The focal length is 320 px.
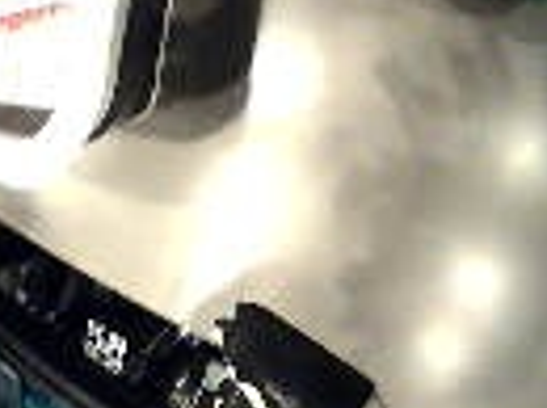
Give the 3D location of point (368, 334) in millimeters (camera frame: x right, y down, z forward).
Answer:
(74, 94, 233)

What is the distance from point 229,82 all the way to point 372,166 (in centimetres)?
11.4

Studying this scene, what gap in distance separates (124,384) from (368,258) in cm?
25.7

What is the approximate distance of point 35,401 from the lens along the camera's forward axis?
0.256m

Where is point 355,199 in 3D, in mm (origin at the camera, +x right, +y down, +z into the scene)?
(55, -3, 222)

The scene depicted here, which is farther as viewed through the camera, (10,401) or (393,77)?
(10,401)

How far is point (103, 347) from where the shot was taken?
27.4cm

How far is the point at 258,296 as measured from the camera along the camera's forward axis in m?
0.245

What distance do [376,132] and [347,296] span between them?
113 mm

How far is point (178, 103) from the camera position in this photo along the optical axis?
23.3cm

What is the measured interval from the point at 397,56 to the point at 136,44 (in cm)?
16.5

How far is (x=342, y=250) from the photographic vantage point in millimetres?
229

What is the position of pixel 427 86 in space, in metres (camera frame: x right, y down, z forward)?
(0.104, -0.073, 0.202)

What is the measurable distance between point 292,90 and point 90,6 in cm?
14.5

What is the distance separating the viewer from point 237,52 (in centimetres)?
21.9

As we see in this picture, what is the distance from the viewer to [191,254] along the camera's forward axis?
25.0 centimetres

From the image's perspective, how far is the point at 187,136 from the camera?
23.6 centimetres

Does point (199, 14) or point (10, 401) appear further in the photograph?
point (10, 401)

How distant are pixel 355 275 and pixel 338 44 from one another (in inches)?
6.12

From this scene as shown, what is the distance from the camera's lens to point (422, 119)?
0.677 ft
